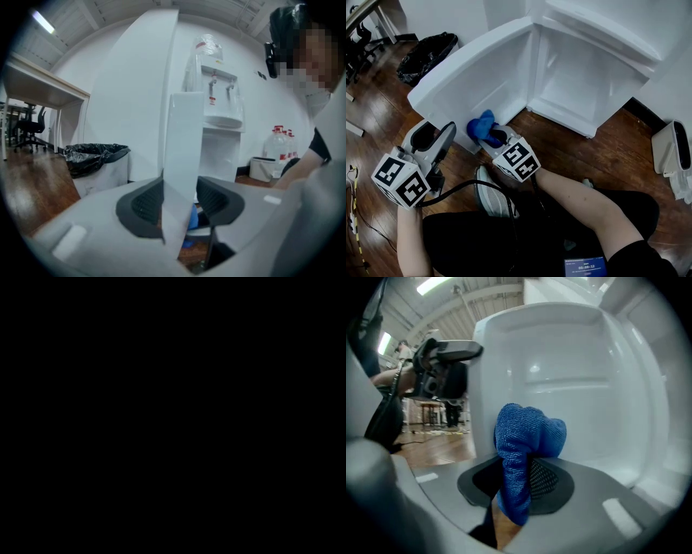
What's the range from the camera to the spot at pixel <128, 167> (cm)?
36.2 cm
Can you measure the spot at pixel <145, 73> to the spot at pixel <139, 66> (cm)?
7.6 cm
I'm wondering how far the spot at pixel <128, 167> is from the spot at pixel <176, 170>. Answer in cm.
38.3 cm
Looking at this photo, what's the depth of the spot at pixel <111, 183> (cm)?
21.2 cm
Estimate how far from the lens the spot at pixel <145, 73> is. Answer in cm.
37.7 cm
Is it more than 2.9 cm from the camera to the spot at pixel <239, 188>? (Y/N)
Y
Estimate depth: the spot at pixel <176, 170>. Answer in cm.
8.7 cm
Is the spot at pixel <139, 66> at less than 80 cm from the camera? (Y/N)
Y
